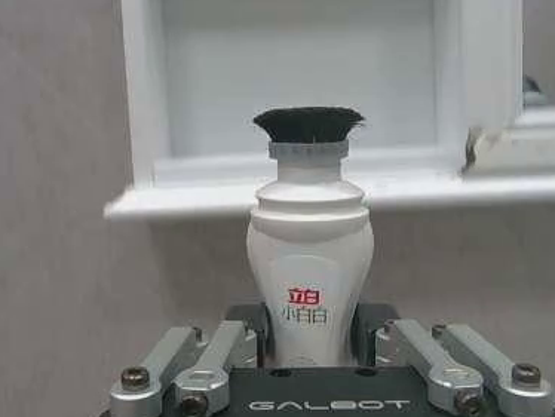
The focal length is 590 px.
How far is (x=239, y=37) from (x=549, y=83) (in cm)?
27.1

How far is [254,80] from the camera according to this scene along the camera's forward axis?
536 millimetres

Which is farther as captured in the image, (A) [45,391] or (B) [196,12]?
(A) [45,391]

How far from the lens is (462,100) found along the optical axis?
440mm

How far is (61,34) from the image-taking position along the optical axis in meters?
0.532

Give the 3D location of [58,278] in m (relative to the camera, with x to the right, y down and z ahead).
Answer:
(-0.214, 0.069, 0.572)

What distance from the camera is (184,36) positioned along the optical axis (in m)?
0.529

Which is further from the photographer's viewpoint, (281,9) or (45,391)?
(45,391)

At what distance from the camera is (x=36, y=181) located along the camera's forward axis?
557 mm

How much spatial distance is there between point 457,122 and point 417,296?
0.192 m

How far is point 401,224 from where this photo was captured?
55.9 centimetres

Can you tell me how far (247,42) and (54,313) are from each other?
32.6 cm

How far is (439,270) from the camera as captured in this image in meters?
0.567

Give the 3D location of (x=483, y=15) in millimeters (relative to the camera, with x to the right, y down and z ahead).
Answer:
(153, -143, 422)

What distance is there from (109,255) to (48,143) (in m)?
0.123

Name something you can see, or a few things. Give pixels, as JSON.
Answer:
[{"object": "white bottle", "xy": [309, 266]}]

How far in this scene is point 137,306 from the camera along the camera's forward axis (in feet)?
1.892
